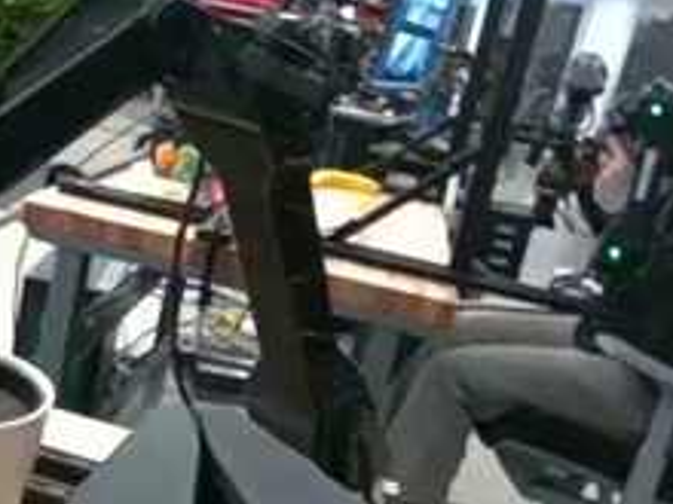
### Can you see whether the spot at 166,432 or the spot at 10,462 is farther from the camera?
the spot at 10,462

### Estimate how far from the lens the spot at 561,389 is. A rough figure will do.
2.0 meters

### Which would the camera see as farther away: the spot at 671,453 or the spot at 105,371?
the spot at 105,371

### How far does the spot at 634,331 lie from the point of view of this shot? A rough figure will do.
2.0 meters

